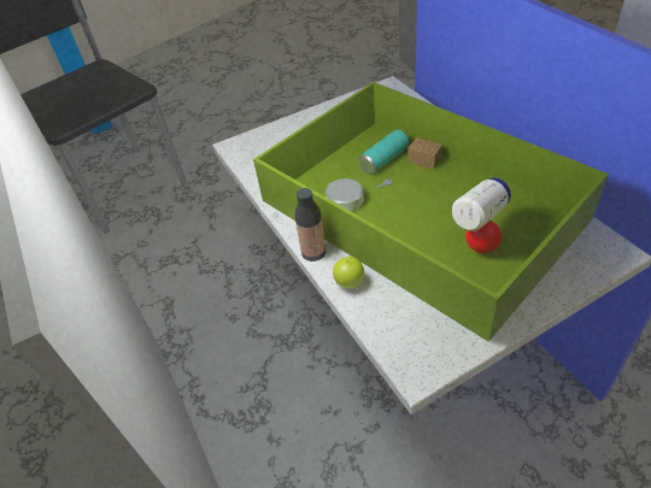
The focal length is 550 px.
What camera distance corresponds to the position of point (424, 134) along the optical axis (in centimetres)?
132.8

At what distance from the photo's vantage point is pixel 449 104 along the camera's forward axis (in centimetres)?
157.3

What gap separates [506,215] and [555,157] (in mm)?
152

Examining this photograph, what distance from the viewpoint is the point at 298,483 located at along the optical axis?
4.778 ft

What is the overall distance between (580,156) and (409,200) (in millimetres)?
402

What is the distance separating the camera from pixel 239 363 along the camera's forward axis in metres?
1.734

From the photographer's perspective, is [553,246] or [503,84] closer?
[553,246]

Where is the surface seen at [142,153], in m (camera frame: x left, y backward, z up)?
(0.856, -2.586, 0.426)

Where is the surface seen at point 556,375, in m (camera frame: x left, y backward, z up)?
(-0.684, -1.598, -0.388)

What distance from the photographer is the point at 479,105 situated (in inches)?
57.29

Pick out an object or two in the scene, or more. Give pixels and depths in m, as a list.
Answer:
- jar (481,204): 0.989 m
- bottle (309,227): 1.048 m
- can (383,152): 1.272 m

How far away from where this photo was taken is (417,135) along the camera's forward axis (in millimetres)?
1348

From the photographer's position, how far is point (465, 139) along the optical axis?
1.242 meters

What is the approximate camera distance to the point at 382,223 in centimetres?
117.3

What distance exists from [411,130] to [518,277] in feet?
1.896

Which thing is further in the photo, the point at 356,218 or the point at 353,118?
the point at 353,118

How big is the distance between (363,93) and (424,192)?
30.7 centimetres

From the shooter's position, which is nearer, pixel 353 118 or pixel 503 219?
pixel 503 219
